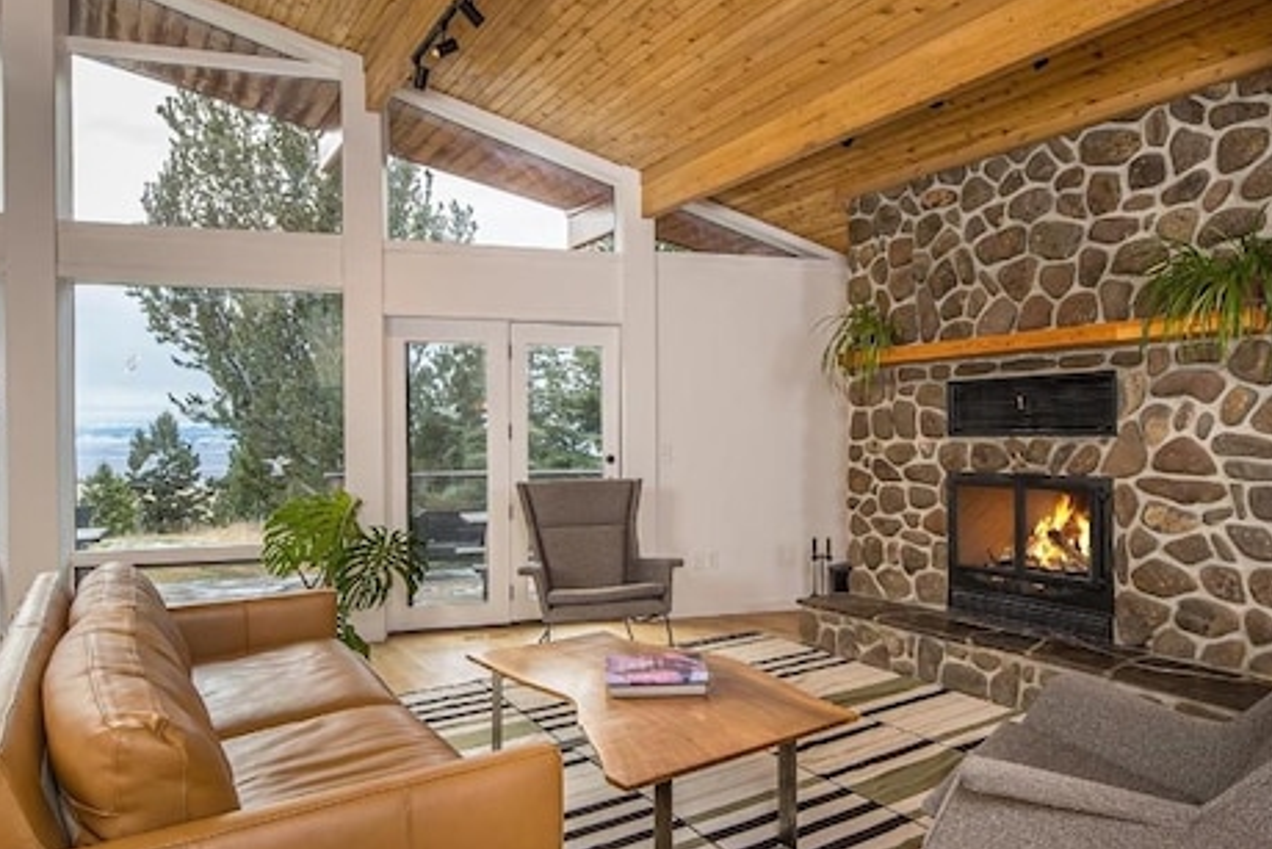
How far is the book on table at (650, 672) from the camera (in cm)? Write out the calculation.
Edge pixels: (603, 676), (710, 673)
Actual size ≈ 33.8 cm
Size in the image = √((710 − 603)² + (676 − 673)²) = 107 px
Focal length ≈ 910 px
Distance = focal length × actual size ÷ size in the image = 910 × 33.8 ÷ 107 = 287.5 cm
